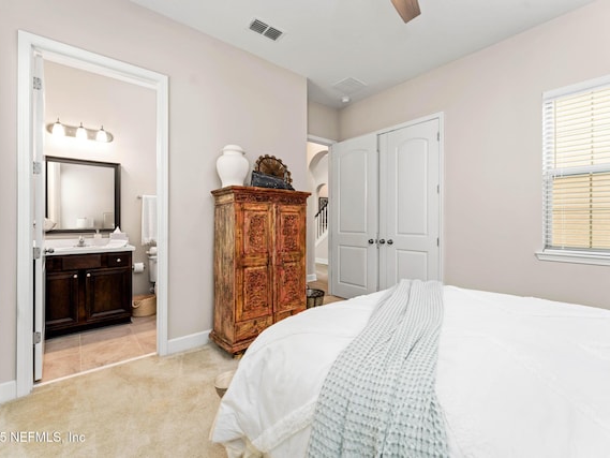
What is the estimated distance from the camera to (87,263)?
3047 mm

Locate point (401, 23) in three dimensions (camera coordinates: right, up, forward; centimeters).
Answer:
(86, 182, 259)

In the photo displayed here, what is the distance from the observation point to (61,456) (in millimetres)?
1456

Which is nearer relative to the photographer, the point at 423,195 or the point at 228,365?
the point at 228,365

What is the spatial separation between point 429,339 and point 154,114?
4494mm

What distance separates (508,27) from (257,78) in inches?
94.9

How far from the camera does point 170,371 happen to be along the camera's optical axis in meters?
2.27

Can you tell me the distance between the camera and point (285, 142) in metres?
3.41

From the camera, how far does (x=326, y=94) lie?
4.06 m

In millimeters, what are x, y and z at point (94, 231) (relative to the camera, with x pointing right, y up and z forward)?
(-2571, -27, 3653)

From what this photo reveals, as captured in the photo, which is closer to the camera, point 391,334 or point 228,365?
point 391,334

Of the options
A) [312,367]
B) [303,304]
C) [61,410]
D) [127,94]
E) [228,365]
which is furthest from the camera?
[127,94]

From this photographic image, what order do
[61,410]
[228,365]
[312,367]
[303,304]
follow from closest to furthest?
[312,367] → [61,410] → [228,365] → [303,304]

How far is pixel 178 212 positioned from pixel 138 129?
210cm

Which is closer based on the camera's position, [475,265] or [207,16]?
[207,16]

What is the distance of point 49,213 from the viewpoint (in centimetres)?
338

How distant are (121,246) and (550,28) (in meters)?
4.75

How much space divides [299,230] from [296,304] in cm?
73

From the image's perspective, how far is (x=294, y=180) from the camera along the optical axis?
3.50 m

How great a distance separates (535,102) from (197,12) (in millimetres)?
3068

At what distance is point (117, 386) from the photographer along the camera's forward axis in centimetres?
206

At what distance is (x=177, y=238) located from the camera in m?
2.64

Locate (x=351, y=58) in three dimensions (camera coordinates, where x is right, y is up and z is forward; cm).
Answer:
(50, 183, 316)
